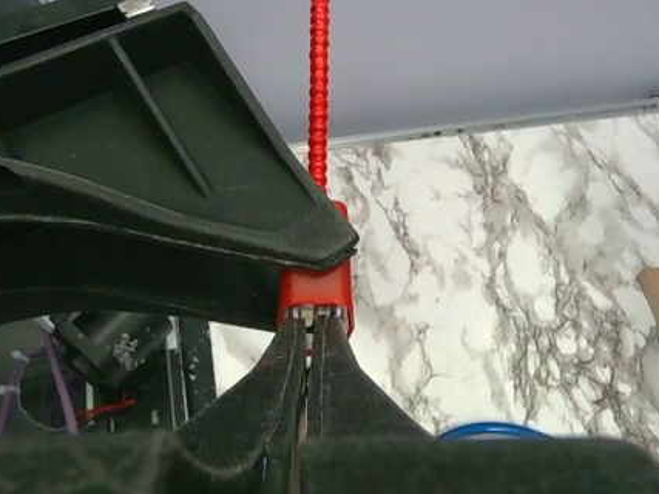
The distance from the camera to the spot at pixel (460, 101) comes out to 79.9 centimetres.
The 3D distance between the spot at pixel (172, 105) and the spot at pixel (54, 136) comes to 3.0 centimetres.
The spot at pixel (332, 286) lies at roughly 14.5 centimetres from the camera.
From the lens, the spot at pixel (54, 136) is about 15.3 centimetres away.
The camera sees the spot at pixel (639, 223) at a depth of 71.0 centimetres.
The camera is separated from the spot at pixel (496, 203) by 71.5 centimetres.
Measured point to point, the spot at pixel (332, 286) and the spot at pixel (639, 223) are 67.5 centimetres apart.
